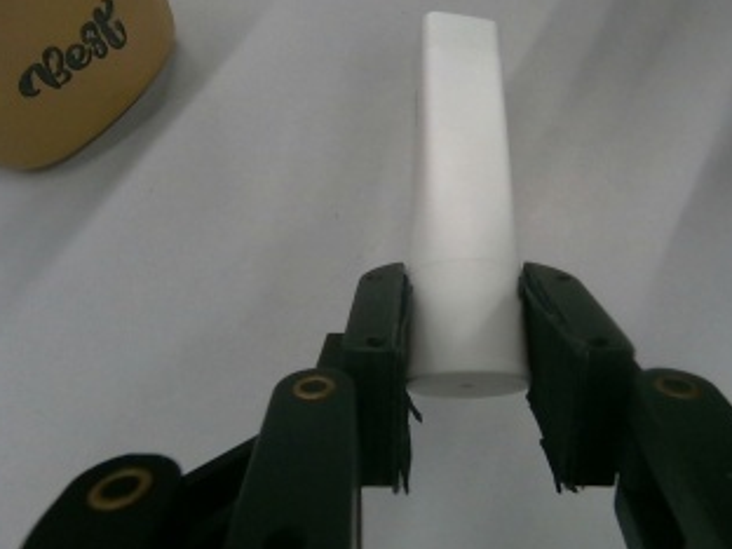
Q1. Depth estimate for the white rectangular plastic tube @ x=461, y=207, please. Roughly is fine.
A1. 0.09 m

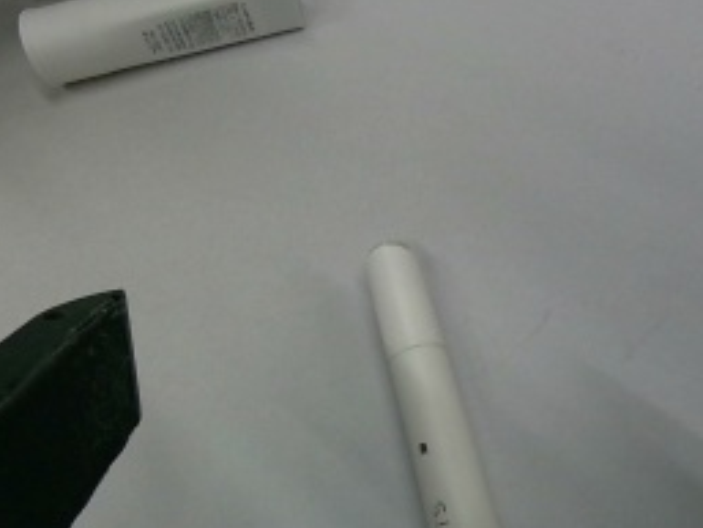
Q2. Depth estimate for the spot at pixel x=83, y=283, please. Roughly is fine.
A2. 0.16 m

